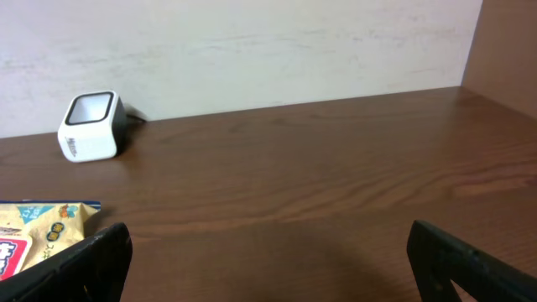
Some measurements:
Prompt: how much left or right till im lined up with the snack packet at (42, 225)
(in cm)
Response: Left by 23.5 centimeters.

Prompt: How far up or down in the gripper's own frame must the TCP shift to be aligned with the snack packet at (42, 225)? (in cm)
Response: Down by 11.7 centimeters.

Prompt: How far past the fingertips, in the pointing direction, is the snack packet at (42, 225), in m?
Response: 0.150 meters.

